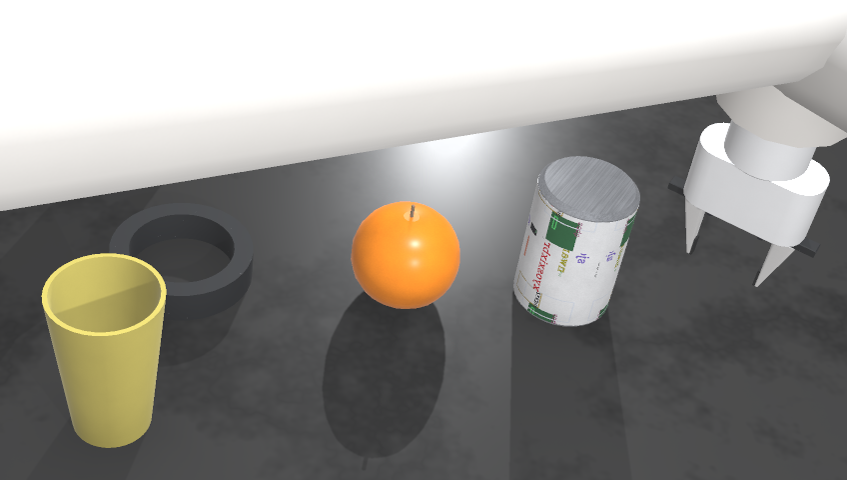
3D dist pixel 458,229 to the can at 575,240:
15.2 centimetres
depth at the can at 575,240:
83.9 centimetres
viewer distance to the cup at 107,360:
69.5 centimetres
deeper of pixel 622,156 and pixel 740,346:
pixel 622,156
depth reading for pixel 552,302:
87.9 centimetres
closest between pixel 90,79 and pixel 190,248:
pixel 90,79
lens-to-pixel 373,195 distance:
98.8 centimetres
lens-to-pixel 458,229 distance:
96.9 centimetres
